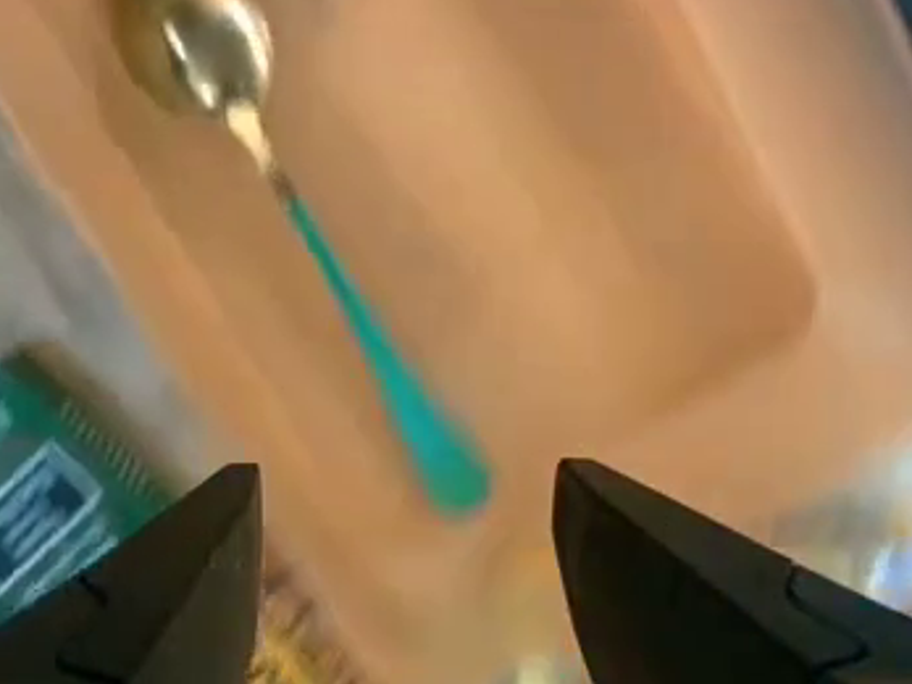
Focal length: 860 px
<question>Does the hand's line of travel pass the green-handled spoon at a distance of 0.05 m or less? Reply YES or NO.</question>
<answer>NO</answer>
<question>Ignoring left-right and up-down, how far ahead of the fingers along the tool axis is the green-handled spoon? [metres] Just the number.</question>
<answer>0.163</answer>
